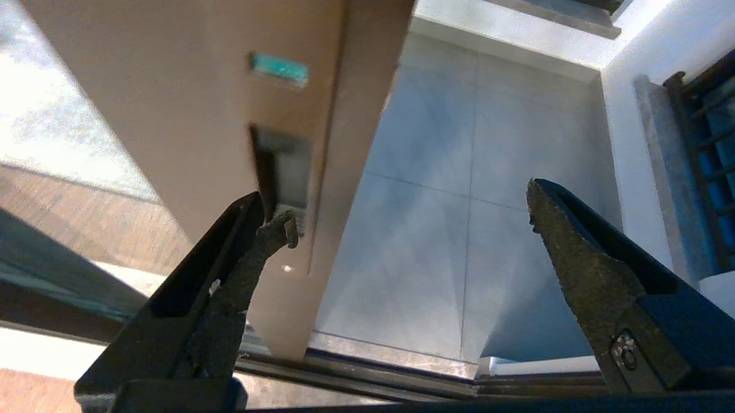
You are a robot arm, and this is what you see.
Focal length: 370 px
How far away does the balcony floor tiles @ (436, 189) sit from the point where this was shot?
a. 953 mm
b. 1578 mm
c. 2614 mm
b
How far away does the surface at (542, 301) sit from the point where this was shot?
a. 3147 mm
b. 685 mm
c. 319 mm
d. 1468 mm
d
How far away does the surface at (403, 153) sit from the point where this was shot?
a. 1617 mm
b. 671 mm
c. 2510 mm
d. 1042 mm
a
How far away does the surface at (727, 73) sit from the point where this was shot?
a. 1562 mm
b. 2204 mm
a
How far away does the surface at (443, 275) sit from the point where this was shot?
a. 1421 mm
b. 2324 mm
a
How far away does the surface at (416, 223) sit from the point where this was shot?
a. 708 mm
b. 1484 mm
b
